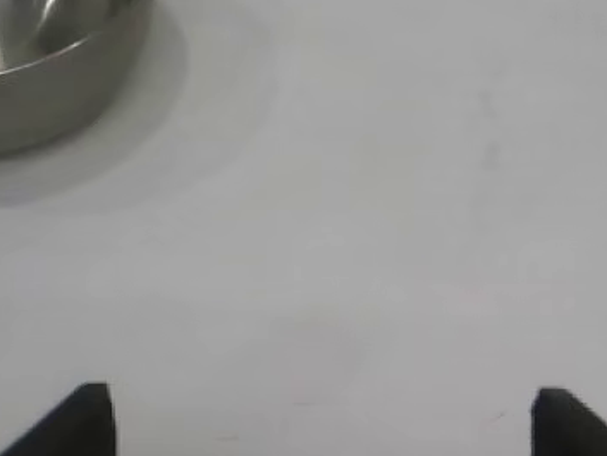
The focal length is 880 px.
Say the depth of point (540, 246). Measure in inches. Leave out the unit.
17.0
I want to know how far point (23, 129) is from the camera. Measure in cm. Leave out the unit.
44.7
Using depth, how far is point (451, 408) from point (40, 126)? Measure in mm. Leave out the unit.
247
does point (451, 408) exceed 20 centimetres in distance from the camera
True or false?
true
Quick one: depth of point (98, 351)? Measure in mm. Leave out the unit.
393
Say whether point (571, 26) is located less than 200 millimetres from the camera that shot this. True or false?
false
